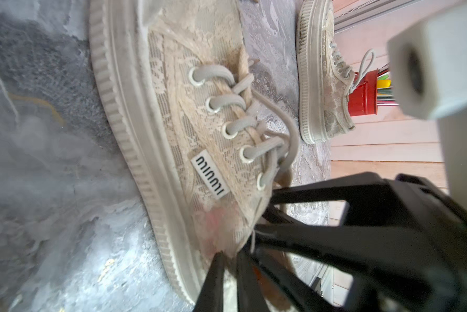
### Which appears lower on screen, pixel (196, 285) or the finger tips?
In the picture, pixel (196, 285) appears lower than the finger tips.

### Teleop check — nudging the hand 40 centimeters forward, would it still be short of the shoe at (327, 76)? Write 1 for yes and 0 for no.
0

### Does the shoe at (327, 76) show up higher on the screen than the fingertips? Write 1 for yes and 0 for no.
1.

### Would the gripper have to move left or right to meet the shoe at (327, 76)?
The shoe at (327, 76)? right.

